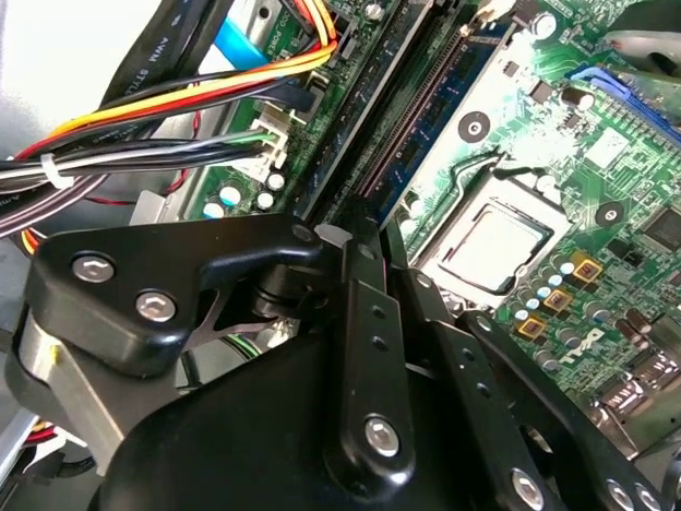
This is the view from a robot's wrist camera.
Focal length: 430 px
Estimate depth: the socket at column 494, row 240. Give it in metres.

~0.182 metres

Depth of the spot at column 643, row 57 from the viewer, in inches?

~4.8 inches

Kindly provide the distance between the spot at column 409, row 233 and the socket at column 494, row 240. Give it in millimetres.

~36 millimetres

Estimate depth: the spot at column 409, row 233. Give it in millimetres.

~183 millimetres

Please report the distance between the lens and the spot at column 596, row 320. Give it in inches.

~8.3 inches

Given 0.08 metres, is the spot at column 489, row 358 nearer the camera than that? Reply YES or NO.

NO

